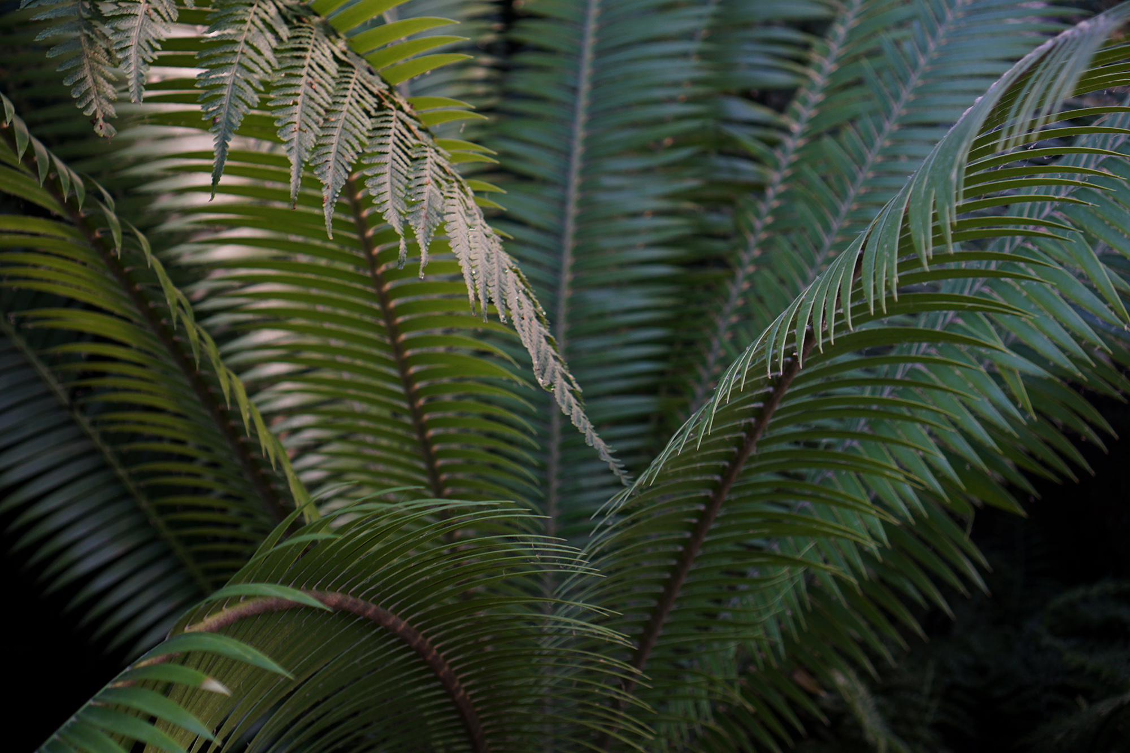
The green fern frond @ (373, 643) appears at a camera distance of 62.8 centimetres.
Seen from the camera, of the fern leaflet @ (301, 95) and the brown fern stem @ (708, 520) the further one is the brown fern stem.
The point at (409, 576) is at a depth of 59.5 centimetres.
The point at (357, 567) is at a depth of 57.1 centimetres.
In camera coordinates, the point at (412, 575) has a depth of 59.6 centimetres.
Measured from the camera, the point at (347, 118) is 57.3 centimetres away.
